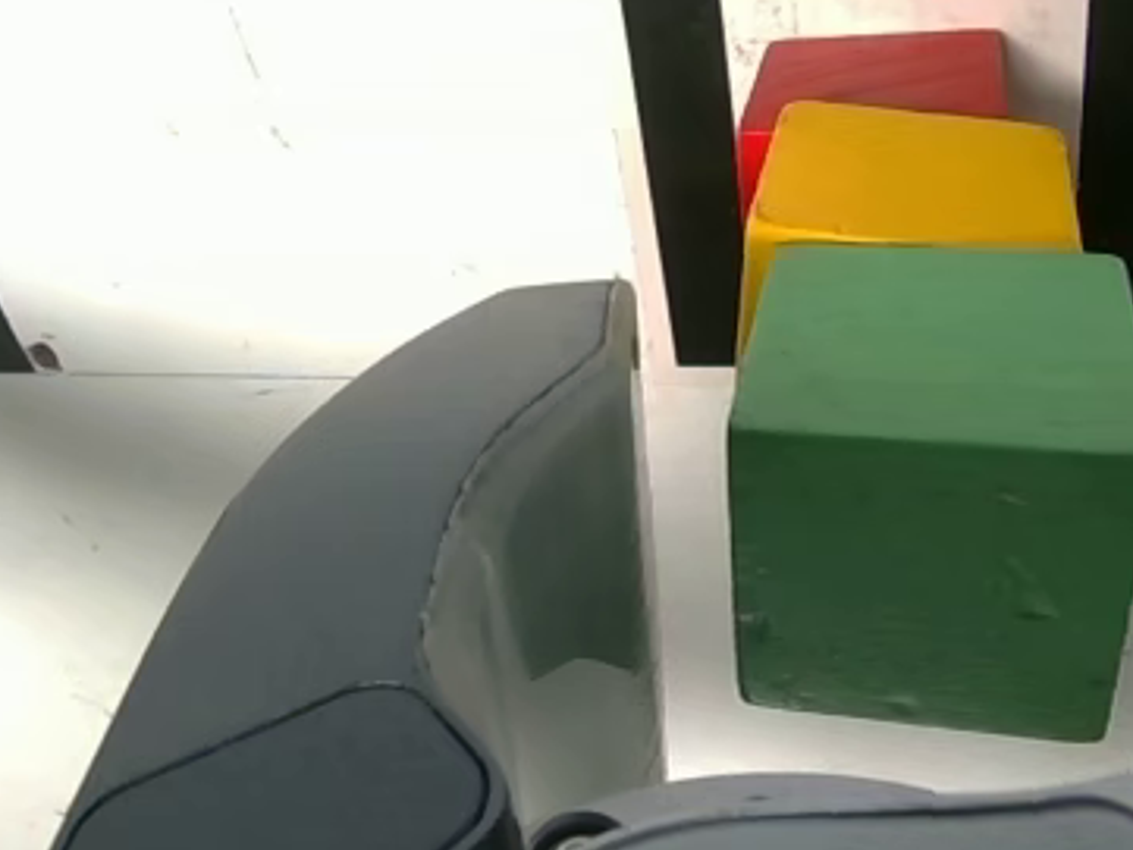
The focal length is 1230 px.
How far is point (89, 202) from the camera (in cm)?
27.4
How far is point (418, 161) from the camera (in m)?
0.248
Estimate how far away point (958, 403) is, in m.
0.114
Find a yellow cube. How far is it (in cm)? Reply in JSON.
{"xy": [858, 170], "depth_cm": 16.2}
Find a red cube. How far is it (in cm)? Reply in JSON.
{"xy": [905, 73], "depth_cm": 19.8}
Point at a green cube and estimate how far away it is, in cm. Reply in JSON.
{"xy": [939, 428], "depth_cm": 11.2}
